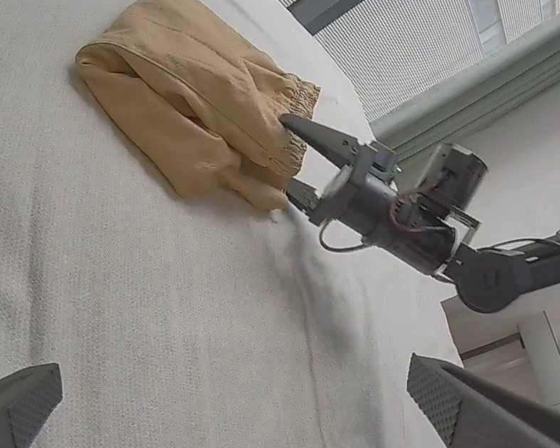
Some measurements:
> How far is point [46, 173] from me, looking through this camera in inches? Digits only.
7.4
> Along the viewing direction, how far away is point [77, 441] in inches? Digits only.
5.8
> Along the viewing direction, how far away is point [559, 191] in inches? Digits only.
64.8
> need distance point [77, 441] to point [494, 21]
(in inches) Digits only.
76.7
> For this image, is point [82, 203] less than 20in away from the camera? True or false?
True
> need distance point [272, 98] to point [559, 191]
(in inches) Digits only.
75.2
